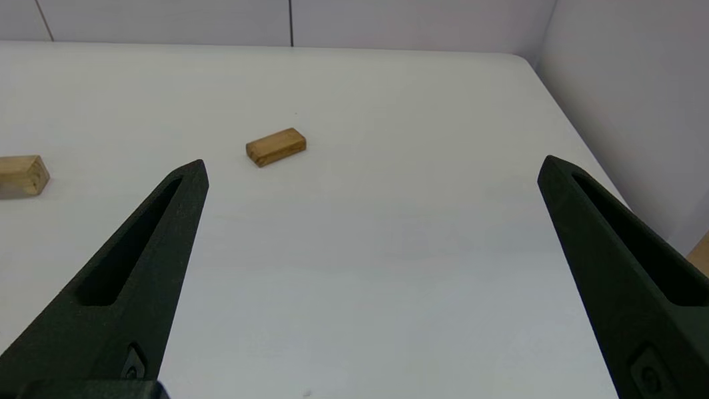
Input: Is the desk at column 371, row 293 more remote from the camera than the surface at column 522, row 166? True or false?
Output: false
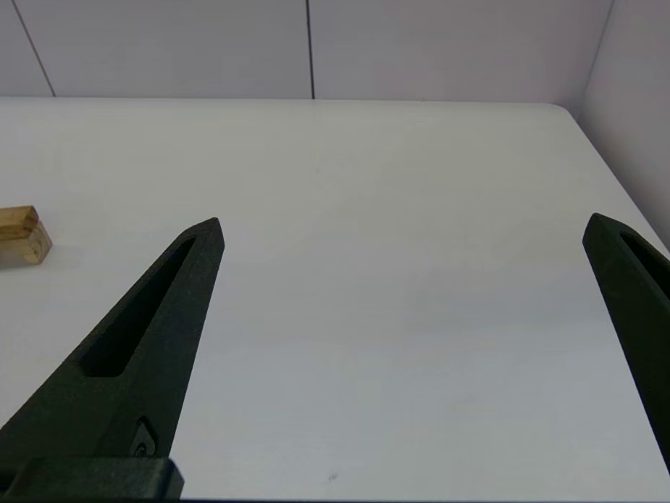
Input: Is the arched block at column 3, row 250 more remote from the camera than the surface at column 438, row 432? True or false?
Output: true
